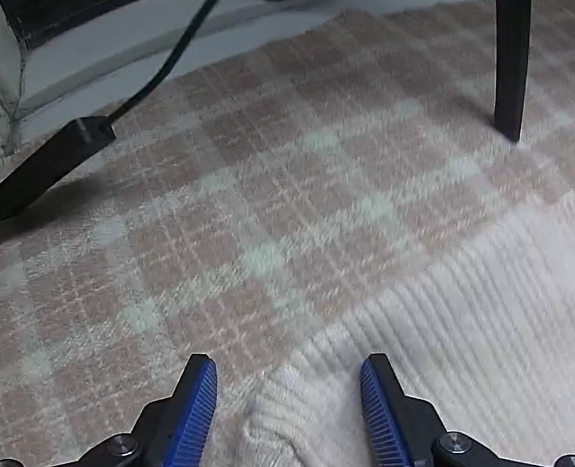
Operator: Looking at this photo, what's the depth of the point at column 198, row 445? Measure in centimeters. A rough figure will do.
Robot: About 10 cm.
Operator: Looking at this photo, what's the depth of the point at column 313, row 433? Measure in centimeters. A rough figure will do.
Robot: About 11 cm.
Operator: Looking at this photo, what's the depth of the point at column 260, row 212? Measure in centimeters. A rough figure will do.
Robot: About 15 cm.
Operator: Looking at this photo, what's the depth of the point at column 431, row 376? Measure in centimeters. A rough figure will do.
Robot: About 12 cm.
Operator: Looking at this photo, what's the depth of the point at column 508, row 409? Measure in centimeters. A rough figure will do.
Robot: About 11 cm.
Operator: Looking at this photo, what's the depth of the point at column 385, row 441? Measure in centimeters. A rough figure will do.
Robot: About 9 cm.
